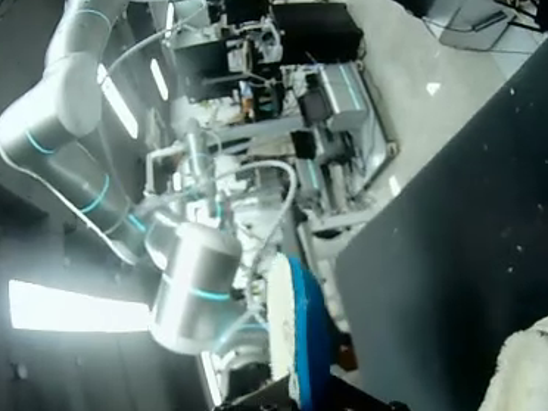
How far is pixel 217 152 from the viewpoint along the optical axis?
1.94m

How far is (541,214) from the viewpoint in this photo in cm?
13.4

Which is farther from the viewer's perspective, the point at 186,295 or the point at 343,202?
the point at 343,202

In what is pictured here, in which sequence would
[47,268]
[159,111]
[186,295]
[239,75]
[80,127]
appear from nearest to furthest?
[186,295]
[80,127]
[239,75]
[47,268]
[159,111]

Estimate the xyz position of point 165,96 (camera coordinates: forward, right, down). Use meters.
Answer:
(5.508, -2.084, -2.153)

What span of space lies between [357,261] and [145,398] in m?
4.48

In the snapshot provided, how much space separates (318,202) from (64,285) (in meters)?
2.86

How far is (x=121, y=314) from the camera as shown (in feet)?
9.56

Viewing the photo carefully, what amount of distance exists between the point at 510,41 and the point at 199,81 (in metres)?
1.89

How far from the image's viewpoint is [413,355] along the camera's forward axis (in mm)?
337

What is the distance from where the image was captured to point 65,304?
200.3 centimetres

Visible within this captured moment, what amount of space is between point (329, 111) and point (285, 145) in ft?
3.89

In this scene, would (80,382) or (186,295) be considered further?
(80,382)

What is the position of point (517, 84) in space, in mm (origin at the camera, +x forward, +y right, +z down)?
(136, 140, -83)

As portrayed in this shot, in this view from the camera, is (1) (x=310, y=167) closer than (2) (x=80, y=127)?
No

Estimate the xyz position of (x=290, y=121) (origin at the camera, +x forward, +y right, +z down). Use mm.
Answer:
(2108, 106, -585)

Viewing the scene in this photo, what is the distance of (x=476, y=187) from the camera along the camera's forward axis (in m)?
0.20

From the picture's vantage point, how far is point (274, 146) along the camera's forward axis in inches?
117.08

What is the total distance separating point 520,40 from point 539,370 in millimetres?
962

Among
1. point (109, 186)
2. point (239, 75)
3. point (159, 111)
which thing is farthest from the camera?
point (159, 111)

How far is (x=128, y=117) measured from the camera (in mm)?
4245

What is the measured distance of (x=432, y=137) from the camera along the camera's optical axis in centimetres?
131.1

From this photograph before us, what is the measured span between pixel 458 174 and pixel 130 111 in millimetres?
5281
